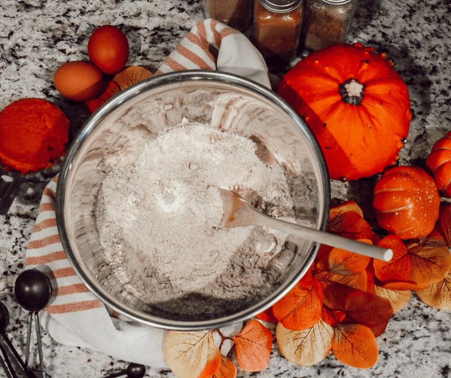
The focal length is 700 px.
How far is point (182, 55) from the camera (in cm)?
78.7
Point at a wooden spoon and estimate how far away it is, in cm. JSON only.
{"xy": [256, 218], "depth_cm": 70.8}
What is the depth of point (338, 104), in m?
0.733
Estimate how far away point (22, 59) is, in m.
0.833
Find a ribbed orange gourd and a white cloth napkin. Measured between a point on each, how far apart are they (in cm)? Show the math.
Ribbed orange gourd: at (350, 108), depth ≈ 73.2 cm
White cloth napkin: at (52, 259), depth ≈ 76.1 cm
Gap across the image ≈ 35.7 cm
Depth gap = 76.1 − 73.2 = 2.9 cm
Straight-line distance = √(gap across the image² + depth gap²) = √(35.7² + 2.9²) = 35.8 cm
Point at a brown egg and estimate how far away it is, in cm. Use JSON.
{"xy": [78, 80], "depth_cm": 77.1}
